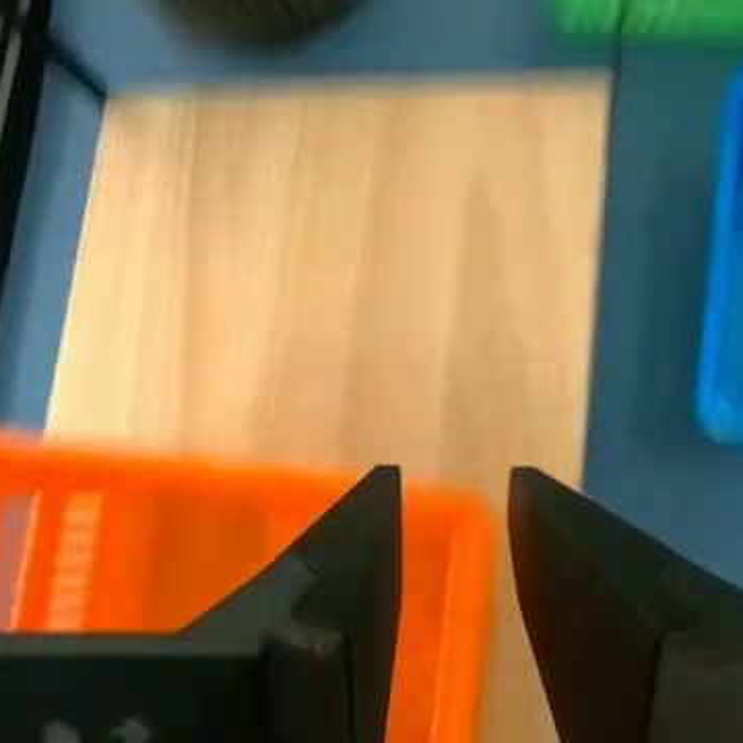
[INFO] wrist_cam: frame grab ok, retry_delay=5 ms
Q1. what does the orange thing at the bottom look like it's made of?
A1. Plastic, by the look of it

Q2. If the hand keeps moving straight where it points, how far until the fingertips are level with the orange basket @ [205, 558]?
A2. 10.4 cm

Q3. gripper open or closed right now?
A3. The gripper is open, with a gap between its jaws.

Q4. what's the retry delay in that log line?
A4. 5 ms

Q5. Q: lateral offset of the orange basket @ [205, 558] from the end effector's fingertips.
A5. 7.8 cm to the left

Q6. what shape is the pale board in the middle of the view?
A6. It looks roughly rectangular.

